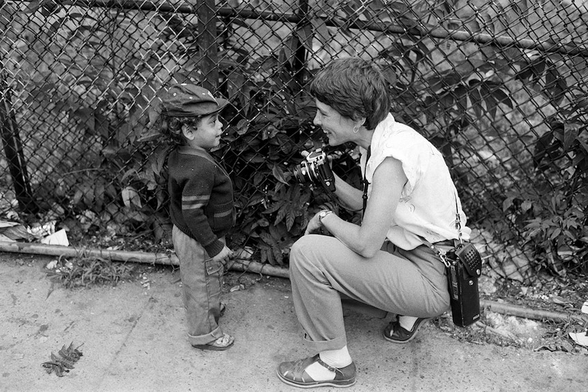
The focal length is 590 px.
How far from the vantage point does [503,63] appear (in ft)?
9.72

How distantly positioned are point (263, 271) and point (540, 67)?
182 centimetres

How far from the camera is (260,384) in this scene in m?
2.67

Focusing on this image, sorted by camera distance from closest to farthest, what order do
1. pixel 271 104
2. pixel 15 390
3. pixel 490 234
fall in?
pixel 15 390 < pixel 271 104 < pixel 490 234

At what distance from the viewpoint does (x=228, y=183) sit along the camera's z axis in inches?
104

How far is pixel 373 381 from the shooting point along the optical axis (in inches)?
107

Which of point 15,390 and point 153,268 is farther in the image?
point 153,268

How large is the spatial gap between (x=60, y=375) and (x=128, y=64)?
5.26 feet

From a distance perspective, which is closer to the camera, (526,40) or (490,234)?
(526,40)

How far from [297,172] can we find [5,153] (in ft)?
6.43

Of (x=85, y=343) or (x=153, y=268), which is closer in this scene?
(x=85, y=343)

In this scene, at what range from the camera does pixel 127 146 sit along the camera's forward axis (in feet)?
11.0

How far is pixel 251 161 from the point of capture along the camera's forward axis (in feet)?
10.3

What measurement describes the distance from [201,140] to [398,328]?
4.40 ft

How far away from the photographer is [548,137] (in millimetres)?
3113

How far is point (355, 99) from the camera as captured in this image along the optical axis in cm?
234

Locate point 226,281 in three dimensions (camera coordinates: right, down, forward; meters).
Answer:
(-0.39, 0.49, 3.39)

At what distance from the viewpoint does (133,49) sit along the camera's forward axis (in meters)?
3.18

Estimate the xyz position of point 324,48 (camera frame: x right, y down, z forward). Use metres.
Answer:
(0.15, -0.72, 2.89)

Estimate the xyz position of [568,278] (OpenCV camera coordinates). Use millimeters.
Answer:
(1554, 467, 3330)

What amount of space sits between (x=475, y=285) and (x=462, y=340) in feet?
1.81

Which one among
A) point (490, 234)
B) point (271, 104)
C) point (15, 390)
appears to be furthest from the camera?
point (490, 234)

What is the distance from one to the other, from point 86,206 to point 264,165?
4.18 feet
